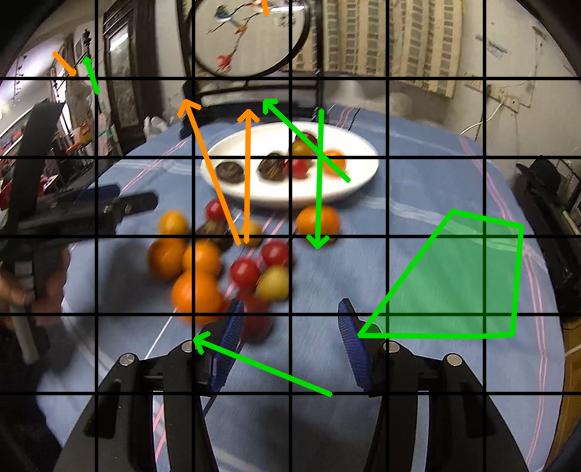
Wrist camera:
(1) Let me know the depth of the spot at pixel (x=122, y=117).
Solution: Roughly 1181 mm.
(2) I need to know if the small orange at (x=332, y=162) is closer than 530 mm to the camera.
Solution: yes
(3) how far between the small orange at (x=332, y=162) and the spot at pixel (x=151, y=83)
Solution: Around 1635 mm.
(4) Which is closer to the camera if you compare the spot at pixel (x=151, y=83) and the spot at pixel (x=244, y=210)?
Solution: That's the spot at pixel (x=244, y=210).
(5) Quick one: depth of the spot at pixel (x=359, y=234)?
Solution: I'd say 229 mm.
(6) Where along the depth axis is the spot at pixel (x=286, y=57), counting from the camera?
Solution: 337 mm.
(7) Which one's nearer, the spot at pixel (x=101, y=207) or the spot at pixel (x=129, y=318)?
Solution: The nearer one is the spot at pixel (x=101, y=207).
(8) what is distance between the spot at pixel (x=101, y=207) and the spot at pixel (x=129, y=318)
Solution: Just about 117 mm.
